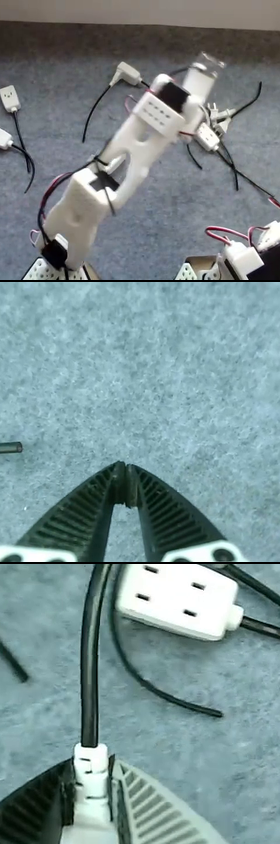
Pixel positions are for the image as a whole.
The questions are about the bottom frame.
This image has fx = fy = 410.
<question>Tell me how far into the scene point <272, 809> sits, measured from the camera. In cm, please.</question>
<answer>23.0 centimetres.</answer>
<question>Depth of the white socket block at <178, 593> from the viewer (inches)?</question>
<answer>7.3 inches.</answer>
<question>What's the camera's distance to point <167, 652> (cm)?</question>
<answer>21.0 centimetres.</answer>
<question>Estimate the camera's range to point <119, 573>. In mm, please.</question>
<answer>198 millimetres.</answer>
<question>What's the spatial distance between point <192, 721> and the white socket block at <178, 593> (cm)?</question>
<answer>6.6 centimetres.</answer>
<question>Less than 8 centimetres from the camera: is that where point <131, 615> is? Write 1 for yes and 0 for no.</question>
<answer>0</answer>
